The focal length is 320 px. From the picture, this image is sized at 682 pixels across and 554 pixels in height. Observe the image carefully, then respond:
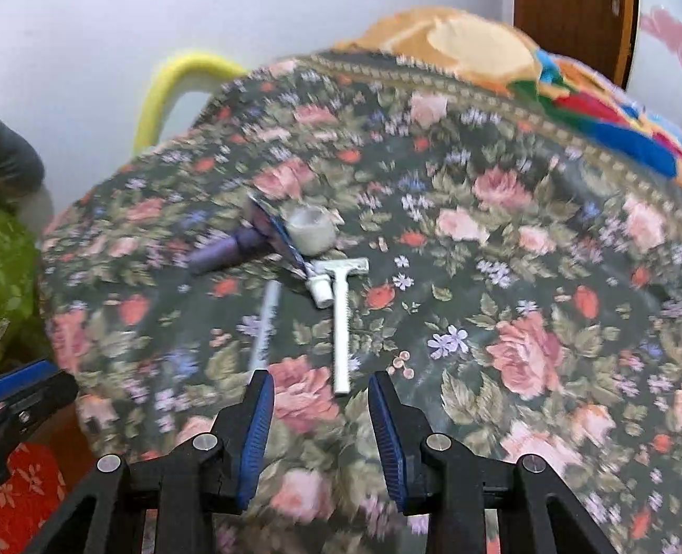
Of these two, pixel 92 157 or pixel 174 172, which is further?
pixel 92 157

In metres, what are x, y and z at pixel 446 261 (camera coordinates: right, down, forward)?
(0.082, -0.013, 0.246)

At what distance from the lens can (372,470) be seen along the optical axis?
0.517 ft

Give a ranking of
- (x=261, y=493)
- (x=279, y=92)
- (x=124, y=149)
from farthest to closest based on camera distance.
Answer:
(x=124, y=149)
(x=279, y=92)
(x=261, y=493)

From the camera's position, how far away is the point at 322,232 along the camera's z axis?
24.9 cm

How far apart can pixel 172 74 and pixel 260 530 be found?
1087 millimetres

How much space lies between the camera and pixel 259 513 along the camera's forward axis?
0.144 metres

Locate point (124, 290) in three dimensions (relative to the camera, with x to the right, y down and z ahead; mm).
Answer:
(-191, 8, 241)

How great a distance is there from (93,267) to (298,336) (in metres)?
0.211

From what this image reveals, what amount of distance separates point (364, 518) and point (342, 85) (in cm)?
50.6

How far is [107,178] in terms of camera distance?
1.169 feet

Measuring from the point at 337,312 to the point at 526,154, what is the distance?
0.821 feet

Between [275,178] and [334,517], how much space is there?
0.283 metres

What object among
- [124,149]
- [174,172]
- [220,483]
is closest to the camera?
[220,483]

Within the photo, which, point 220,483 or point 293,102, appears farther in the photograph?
point 293,102

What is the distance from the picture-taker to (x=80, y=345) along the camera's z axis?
206mm

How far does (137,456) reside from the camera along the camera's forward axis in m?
0.173

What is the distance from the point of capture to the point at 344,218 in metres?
0.288

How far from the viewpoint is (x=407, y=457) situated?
2.83 inches

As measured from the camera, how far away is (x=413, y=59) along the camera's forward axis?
0.408 metres

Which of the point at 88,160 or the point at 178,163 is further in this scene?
the point at 88,160

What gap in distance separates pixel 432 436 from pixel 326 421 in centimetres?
11.2

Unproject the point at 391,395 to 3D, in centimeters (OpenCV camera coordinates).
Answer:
(1.8, 4.0, 10.4)
